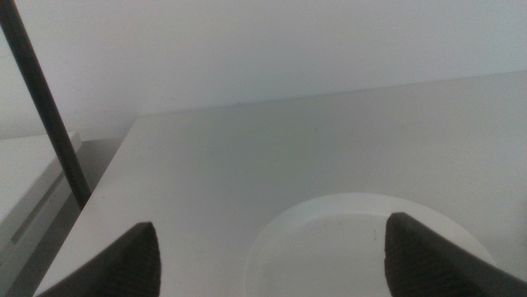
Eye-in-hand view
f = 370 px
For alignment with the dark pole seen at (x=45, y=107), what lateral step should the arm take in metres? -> Left: 0.236m.
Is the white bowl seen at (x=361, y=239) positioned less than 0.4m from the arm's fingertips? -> Yes.
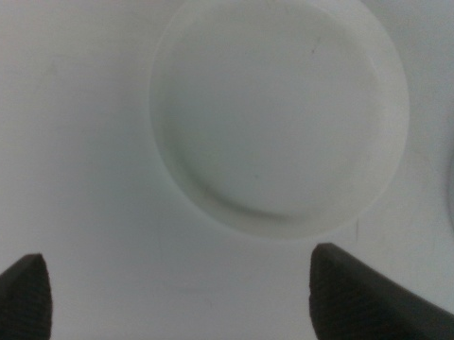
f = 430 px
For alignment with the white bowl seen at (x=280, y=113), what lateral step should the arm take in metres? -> Right: 0.075m.
